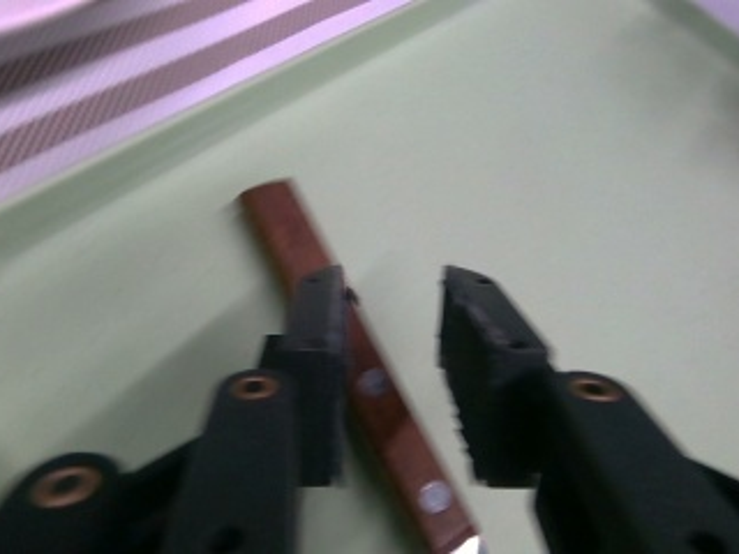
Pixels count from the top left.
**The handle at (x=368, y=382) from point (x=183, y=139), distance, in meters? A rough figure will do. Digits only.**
0.09

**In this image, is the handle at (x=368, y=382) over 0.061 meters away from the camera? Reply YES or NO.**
YES

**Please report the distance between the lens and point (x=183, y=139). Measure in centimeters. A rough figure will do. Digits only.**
14

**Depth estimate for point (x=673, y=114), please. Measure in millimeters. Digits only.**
246

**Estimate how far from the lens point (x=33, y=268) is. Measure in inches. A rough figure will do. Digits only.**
5

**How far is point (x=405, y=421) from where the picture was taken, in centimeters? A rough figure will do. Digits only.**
11

